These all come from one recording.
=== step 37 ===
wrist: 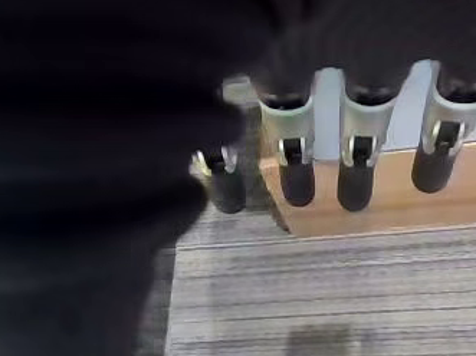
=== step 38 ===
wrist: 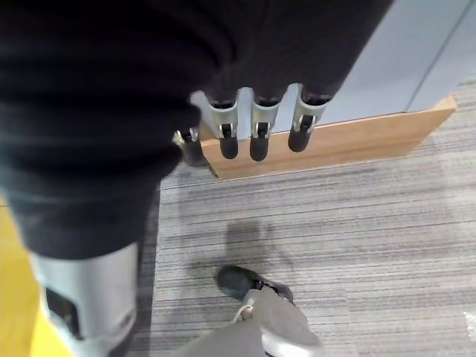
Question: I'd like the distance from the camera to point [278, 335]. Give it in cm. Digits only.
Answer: 25.3

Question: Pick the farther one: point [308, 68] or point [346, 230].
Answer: point [346, 230]

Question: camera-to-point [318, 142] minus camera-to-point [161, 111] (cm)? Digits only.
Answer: 45.4

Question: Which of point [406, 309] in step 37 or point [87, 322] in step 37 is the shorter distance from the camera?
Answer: point [87, 322] in step 37

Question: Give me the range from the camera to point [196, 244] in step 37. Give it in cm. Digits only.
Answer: 67.9

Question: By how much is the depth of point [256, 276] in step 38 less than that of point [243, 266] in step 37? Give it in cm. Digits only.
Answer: 9.2

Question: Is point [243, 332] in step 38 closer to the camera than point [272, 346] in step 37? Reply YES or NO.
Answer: YES

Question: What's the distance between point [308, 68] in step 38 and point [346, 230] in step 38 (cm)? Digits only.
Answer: 55.2

